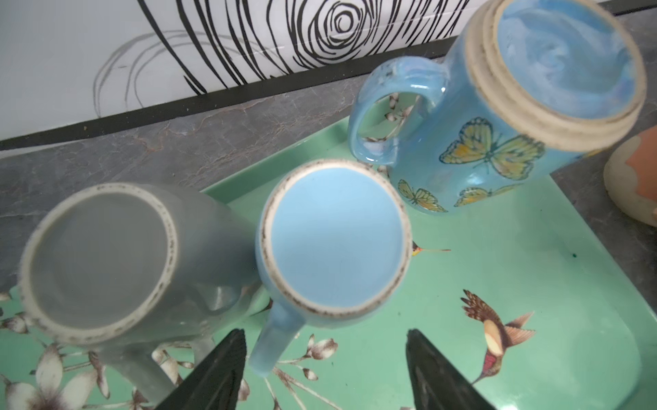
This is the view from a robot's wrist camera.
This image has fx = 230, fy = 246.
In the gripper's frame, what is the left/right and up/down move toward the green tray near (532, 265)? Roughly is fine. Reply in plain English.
To center the green tray near (532, 265) on the tool axis, the gripper moves 18 cm right and 4 cm down.
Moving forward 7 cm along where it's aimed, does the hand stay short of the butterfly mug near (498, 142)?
No.
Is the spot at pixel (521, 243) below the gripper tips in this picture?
No.
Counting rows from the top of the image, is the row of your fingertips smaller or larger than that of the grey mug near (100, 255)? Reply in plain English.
The row number is larger for the fingertips.
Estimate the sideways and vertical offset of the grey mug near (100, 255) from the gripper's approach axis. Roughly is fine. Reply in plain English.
The in-plane displacement from the gripper axis to the grey mug near (100, 255) amounts to 8 cm left and 4 cm up.
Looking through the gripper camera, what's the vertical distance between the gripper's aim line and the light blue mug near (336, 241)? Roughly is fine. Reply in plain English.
In the tool frame, the light blue mug near (336, 241)'s up/down displacement from the approach line is 4 cm up.
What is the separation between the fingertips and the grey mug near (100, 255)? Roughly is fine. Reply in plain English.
From the end effector fingertips to the grey mug near (100, 255) it is 9 cm.
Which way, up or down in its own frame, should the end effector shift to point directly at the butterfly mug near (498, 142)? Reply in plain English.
For pointing at the butterfly mug near (498, 142), the required vertical shift in gripper coordinates is up.
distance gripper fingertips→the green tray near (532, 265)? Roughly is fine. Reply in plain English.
The separation between the fingertips and the green tray near (532, 265) measures 21 cm.
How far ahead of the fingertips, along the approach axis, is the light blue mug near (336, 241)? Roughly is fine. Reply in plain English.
The remaining forward travel before the fingers are even with the light blue mug near (336, 241) is 1 cm.
